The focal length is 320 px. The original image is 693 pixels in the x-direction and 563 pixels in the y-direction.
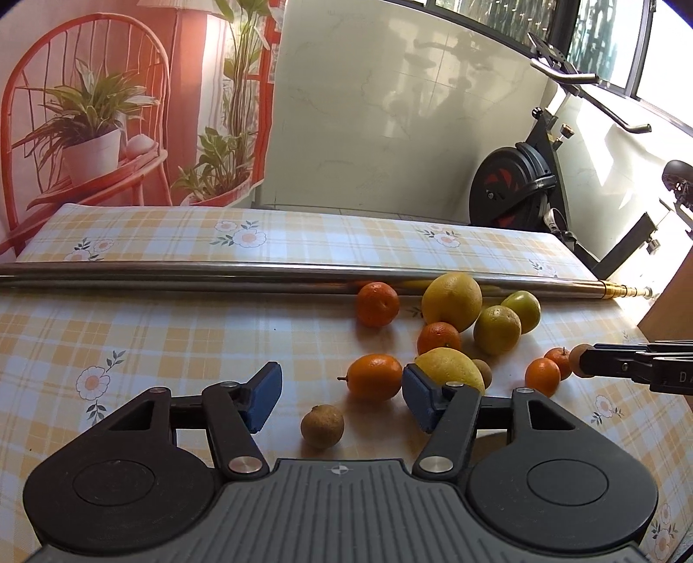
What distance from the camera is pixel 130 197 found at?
0.577 metres

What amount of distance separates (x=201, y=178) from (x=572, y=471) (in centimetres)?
95.8

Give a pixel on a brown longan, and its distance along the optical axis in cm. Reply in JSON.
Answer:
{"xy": [322, 425], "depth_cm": 18.5}

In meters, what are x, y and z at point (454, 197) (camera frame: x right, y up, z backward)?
(0.581, 0.486, -1.535)

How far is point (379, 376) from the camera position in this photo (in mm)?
212

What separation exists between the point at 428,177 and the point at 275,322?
139.0 centimetres

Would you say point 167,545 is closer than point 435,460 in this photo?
Yes

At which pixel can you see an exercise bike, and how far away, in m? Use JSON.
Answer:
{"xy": [519, 186], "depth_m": 1.074}

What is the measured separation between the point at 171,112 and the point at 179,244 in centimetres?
49.8

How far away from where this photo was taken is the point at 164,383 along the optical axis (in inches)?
8.06

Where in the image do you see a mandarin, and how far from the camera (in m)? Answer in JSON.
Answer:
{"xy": [374, 376], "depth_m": 0.213}

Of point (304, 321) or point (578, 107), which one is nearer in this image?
point (304, 321)

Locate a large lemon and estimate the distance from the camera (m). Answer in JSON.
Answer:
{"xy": [451, 300], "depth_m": 0.265}

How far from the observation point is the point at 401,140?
129.6cm

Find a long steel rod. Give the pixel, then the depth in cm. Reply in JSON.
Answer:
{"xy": [216, 274], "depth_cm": 26.9}

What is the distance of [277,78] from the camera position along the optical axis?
1.017m

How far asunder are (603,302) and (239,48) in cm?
103.2

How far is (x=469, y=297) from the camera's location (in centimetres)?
26.8

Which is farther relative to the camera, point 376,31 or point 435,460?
point 376,31

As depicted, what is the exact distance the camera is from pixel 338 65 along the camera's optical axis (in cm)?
103.0

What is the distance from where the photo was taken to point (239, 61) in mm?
710

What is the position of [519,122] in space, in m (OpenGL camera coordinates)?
(0.900, 0.857, -1.280)

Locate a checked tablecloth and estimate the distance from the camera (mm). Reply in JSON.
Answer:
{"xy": [173, 329], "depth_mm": 242}
